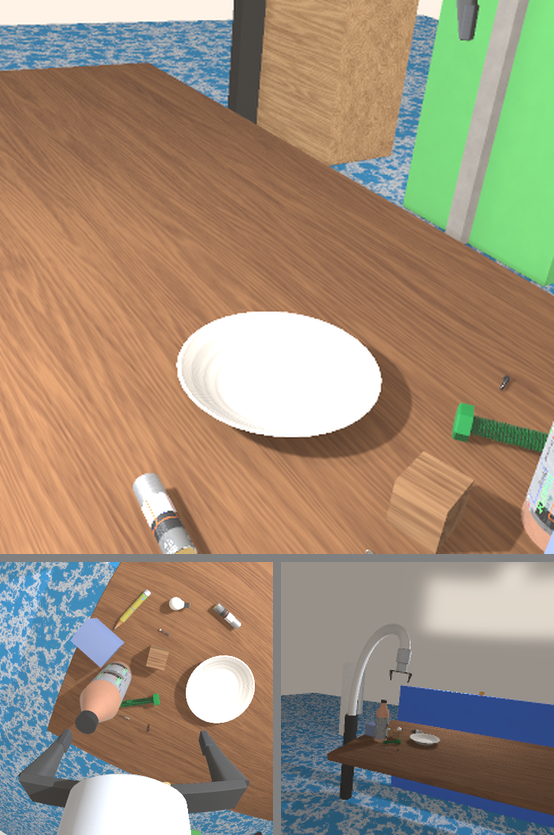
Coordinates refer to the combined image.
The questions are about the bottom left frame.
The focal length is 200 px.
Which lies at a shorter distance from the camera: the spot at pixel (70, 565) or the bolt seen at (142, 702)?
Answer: That would be the bolt seen at (142, 702).
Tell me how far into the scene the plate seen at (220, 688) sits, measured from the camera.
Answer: It's about 42.6 cm away.
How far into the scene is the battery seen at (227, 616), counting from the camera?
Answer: Its depth is about 34.6 cm.
